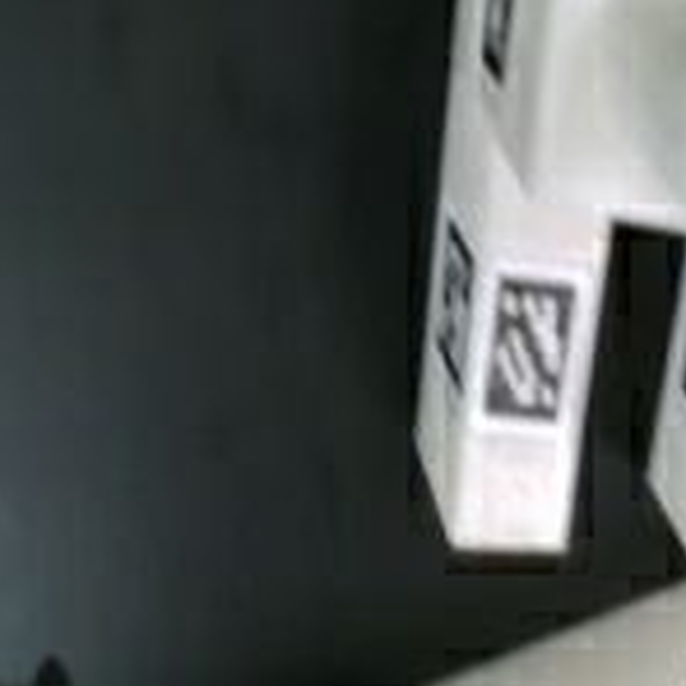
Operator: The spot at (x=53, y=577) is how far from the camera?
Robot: 0.219 m.
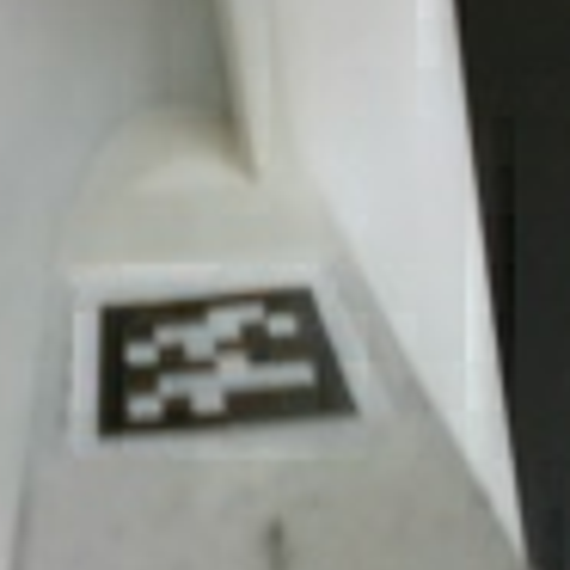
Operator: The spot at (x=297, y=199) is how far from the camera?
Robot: 0.114 m.
